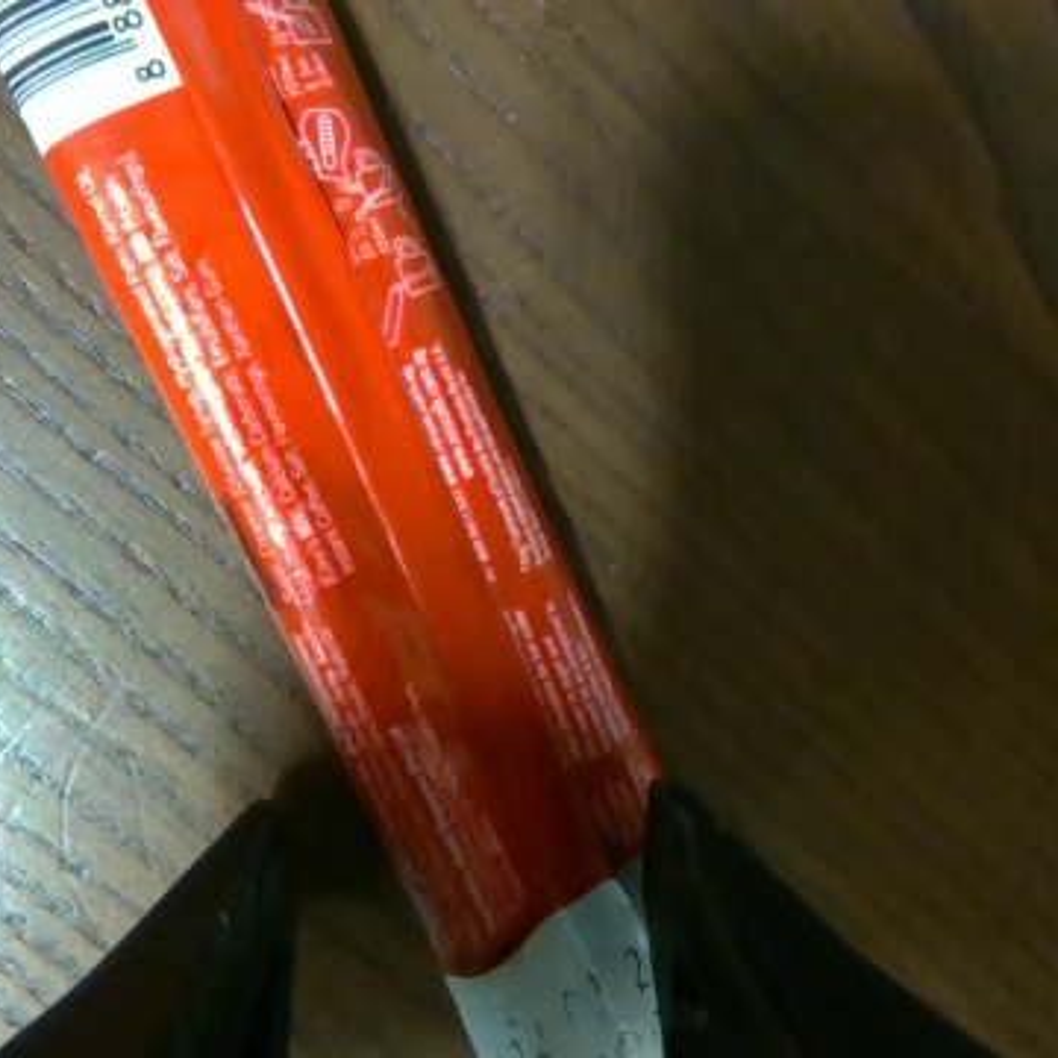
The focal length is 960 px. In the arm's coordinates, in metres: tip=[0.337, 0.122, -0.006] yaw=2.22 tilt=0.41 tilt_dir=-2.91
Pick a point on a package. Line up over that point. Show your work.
Package: at (192, 101)
Spot straight below the gripper: (439, 875)
Offset right in the image ~ -0.023 m
Offset up in the image ~ 0.072 m
Image right, in the arm's axes = (cos(yaw), sin(yaw)) = (cos(2.22), sin(2.22)) = (-0.605, 0.797)
Image up, in the arm's axes = (-sin(yaw), cos(yaw)) = (-0.797, -0.605)
Move = offset right * image right + offset up * image up = -0.023 * (-0.605, 0.797) + 0.072 * (-0.797, -0.605) = (-0.043, -0.062) m
Target = tip + move = (0.337, 0.122) + (-0.043, -0.062) = (0.294, 0.060) m
Length of the move = sqrt((-0.043)**2 + (-0.062)**2) = 0.075 m
Lined up before the move (within 0.02 m)? 0.075 >= 0.02, so no
